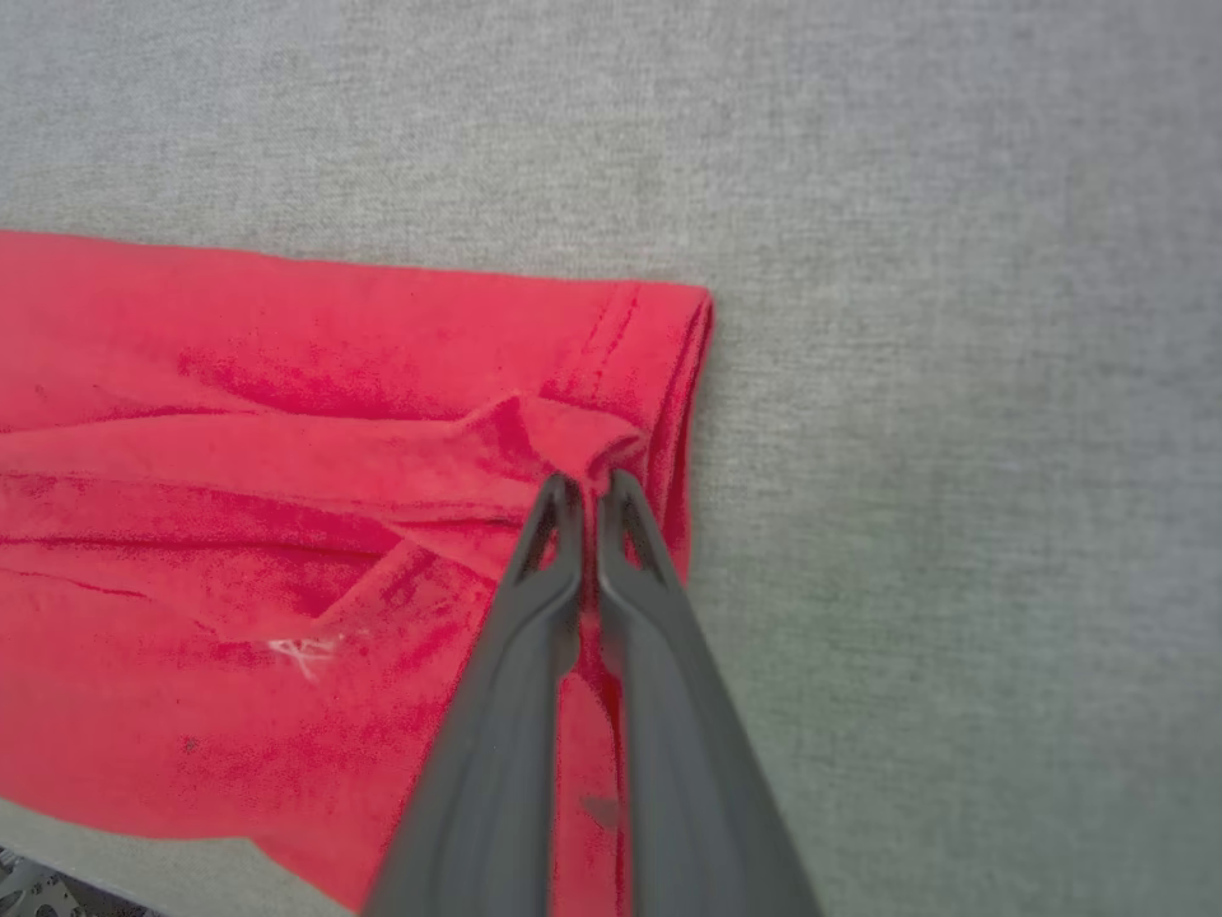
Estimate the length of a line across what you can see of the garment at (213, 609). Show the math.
True span ≈ 14.3 cm
Opposite edges: (196, 836), (242, 253)
Span in the image = √((242 − 196)² + (836 − 253)²) = 585 px
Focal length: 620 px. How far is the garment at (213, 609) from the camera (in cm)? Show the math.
Distance = focal length × true span / span in the image = 620 × 14.3 / 585 = 15.2 cm
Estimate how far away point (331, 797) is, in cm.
13.6
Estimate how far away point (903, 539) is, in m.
0.12
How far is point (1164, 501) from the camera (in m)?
0.11
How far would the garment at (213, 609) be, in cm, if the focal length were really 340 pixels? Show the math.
Distance = focal length × true span / span in the image = 340 × 14.3 / 585 = 8.3 cm
